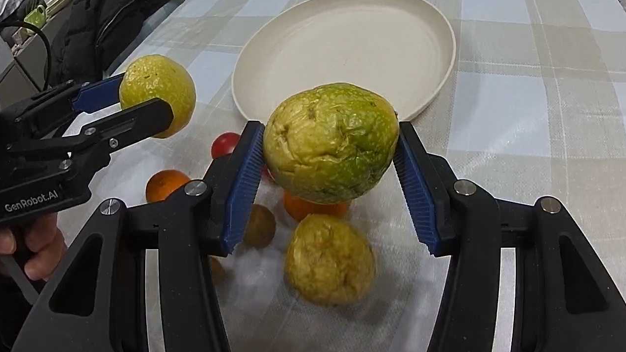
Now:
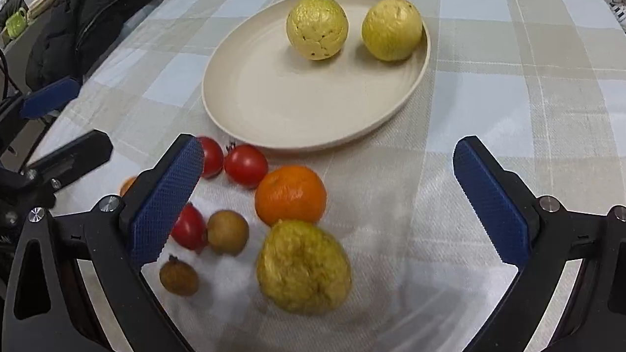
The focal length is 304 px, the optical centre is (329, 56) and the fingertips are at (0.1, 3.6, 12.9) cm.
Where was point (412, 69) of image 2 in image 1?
[436, 70]
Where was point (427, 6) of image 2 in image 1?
[449, 7]
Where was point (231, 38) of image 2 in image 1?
[258, 37]
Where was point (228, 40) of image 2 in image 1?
[255, 38]
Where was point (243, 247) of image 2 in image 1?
[270, 240]
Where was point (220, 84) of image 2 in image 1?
[249, 81]
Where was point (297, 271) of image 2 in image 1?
[326, 262]
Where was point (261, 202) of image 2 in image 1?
[289, 197]
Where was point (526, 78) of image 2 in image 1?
[544, 79]
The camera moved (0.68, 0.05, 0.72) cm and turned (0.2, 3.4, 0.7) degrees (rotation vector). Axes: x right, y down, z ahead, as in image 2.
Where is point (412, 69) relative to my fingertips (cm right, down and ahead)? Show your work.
In image 1: (436, 70)
Lens distortion: small
Corrected for the turn = (436, 70) rotated by (-0.2, -3.4, -0.7) degrees = (416, 70)
Shift in x = 416 - 412 = 4 px, too small to triangulate
Depth ≈ 23.2 cm
Right of the camera ≈ 6.5 cm
Down from the camera ≈ 1.1 cm
From the fingertips = (right, down, depth) - fingertips = (6.5, 1.1, 23.2) - (0.1, 3.6, 12.9) = (6.4, -2.5, 10.3) cm
If I closed now, would that point be between the fingertips? no
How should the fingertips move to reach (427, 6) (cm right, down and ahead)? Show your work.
In image 1: (449, 7)
Lens distortion: small
Corrected for the turn = (449, 7) rotated by (-0.2, -3.4, -0.7) degrees = (428, 8)
Shift in y = 8 - 6 = 2 px, too small to triangulate
Depth ≈ 30.9 cm
Right of the camera ≈ 10.4 cm
Down from the camera ≈ -5.4 cm
From the fingertips = (right, down, depth) - fingertips = (10.4, -5.4, 30.9) - (0.1, 3.6, 12.9) = (10.3, -9.0, 18.0) cm
If I closed now, would that point be between the fingertips? no
